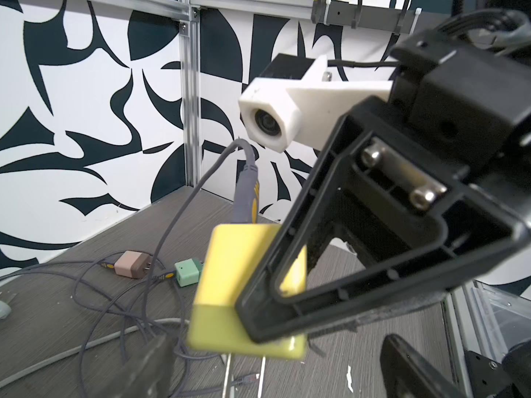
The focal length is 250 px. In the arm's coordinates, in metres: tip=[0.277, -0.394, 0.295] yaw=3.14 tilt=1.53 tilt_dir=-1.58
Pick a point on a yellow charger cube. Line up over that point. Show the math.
Yellow charger cube: pixel (230, 273)
Spot straight below the gripper: (272, 350)
Error right in the picture ≈ -0.020 m
Error up in the picture ≈ 0.017 m
Picture right, in the arm's axes = (cos(yaw), sin(yaw)) = (cos(3.14), sin(3.14)) = (-1.000, 0.002)
Picture up, in the arm's axes = (-sin(yaw), cos(yaw)) = (-0.002, -1.000)
Move = error right · picture right + error up · picture up = -0.020 · (-1.000, 0.002) + 0.017 · (-0.002, -1.000) = (0.020, -0.017) m
Goal = tip + move = (0.277, -0.394) + (0.020, -0.017) = (0.297, -0.411) m
Distance to move = √(0.020² + (-0.017)²) = 0.026 m
Lined up before moving (within 0.02 m)? 0.026 ≥ 0.02, so no
